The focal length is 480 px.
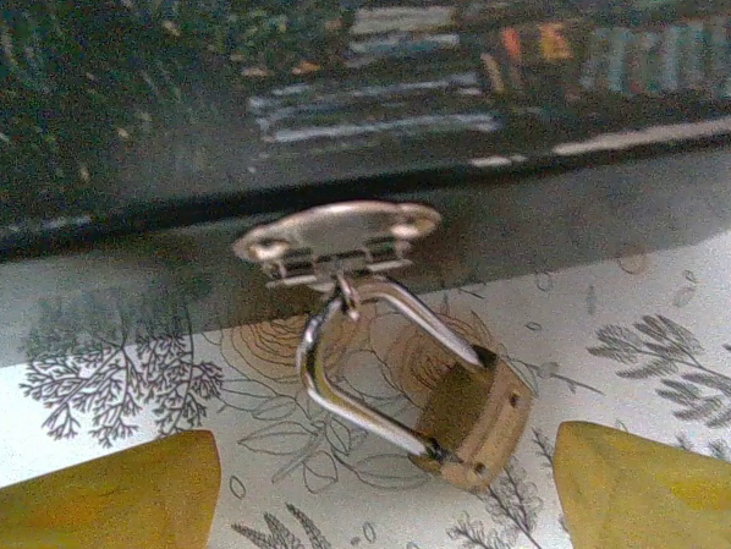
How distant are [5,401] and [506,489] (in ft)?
0.422

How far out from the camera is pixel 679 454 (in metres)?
0.074

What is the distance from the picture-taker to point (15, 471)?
0.382 feet

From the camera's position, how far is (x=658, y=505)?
0.061 meters

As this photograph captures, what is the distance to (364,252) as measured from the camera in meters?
0.079

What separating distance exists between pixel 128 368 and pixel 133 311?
0.038 m

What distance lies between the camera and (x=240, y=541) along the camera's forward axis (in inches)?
4.56

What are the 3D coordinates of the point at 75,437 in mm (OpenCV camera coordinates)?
(-72, 40, 119)

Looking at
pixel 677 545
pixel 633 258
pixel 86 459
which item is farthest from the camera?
pixel 633 258

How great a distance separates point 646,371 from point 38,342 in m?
0.153

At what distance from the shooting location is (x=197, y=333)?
125 millimetres

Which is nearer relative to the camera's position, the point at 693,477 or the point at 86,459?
the point at 693,477

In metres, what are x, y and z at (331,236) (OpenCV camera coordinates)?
(-0.005, -0.006, 0.071)

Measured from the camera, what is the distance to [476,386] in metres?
0.113

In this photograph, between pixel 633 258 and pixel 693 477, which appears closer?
pixel 693 477

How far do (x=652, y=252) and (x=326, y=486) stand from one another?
113 millimetres

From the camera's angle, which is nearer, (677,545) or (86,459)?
(677,545)

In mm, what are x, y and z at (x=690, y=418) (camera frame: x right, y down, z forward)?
(90, 40, 129)

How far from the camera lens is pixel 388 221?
0.226 ft

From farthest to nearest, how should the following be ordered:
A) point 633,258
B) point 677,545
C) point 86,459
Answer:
point 633,258 > point 86,459 > point 677,545

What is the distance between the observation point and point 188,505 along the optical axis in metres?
0.082

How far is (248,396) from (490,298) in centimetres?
7.1

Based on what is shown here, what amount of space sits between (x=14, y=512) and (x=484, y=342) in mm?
104
